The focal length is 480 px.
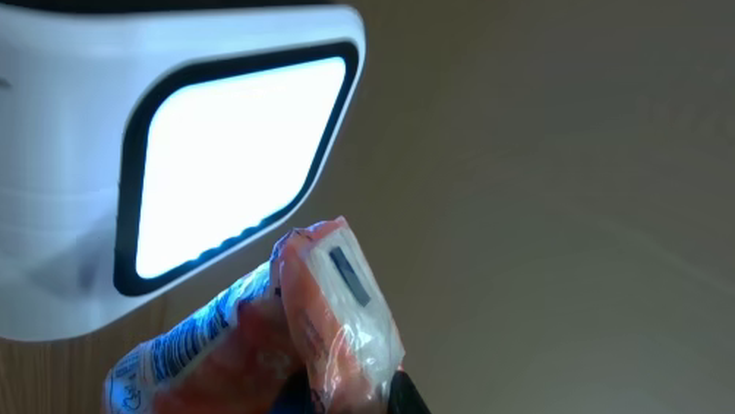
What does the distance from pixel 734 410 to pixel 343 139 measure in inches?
11.32

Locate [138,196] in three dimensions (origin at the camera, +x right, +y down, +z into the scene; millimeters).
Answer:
(-55, -2, 111)

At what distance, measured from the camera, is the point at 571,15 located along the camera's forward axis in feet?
0.662

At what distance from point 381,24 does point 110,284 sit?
0.164 metres

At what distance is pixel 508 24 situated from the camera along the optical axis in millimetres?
209

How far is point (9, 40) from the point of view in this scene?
0.248ft

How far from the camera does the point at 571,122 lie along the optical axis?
0.225 metres

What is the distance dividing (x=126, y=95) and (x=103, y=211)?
0.029 meters

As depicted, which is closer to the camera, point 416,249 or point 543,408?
point 416,249

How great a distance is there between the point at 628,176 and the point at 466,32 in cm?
10.5

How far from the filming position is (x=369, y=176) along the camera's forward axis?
27.1 cm

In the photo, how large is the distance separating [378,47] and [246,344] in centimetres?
17.3

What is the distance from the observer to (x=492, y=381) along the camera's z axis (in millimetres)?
336

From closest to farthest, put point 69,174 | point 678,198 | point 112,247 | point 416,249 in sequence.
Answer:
point 69,174 → point 112,247 → point 678,198 → point 416,249

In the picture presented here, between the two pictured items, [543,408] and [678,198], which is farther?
[543,408]

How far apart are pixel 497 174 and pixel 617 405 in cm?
19.1

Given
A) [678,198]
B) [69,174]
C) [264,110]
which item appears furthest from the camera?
[678,198]

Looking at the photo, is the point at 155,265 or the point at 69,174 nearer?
the point at 69,174

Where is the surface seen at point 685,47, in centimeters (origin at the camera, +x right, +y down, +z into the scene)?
(12.9, -6.5, 19.7)

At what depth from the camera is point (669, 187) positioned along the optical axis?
23.0cm

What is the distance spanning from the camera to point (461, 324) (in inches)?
12.36

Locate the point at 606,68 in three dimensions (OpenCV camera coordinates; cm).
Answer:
(10.3, -6.0, 20.9)

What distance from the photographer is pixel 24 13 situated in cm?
7.5
